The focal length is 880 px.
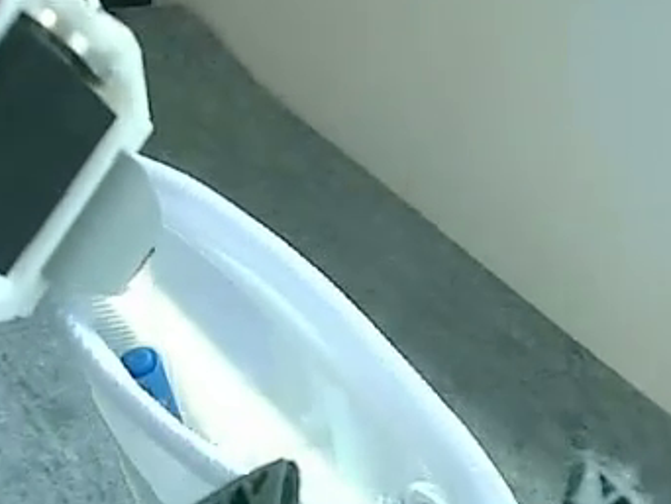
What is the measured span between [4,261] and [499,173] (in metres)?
0.438

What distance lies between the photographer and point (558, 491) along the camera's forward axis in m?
0.421

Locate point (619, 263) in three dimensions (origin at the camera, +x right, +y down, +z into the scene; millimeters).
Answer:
(159, 7, 493)

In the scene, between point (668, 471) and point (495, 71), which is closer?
point (668, 471)

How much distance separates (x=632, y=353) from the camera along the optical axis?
0.500 m

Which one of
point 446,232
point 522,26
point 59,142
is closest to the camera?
point 59,142

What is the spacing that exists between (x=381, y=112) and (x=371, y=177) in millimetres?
46

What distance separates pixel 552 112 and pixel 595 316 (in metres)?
0.120

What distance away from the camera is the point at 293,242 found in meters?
0.531

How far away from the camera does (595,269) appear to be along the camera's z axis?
50.4 centimetres

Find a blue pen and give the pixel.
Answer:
[144,377]

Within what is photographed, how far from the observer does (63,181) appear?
128 millimetres

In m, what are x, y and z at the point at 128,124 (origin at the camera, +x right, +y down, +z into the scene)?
(-0.030, -0.019, 0.132)

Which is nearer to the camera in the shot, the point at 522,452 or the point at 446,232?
the point at 522,452

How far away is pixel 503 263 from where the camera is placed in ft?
1.813

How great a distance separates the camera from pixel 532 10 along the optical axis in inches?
19.42

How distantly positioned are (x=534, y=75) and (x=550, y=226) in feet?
0.284

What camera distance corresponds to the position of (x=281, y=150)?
0.616 meters
